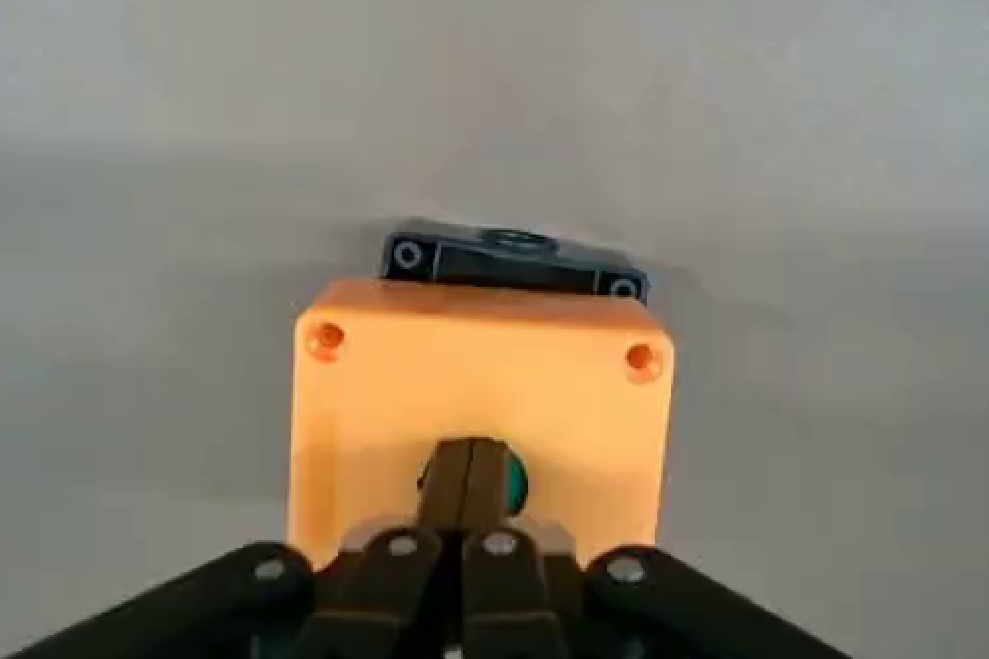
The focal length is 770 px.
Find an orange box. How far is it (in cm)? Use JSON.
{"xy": [404, 367], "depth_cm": 16.2}
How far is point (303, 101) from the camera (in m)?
0.225
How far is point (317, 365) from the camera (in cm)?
16.2
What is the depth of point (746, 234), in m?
0.234
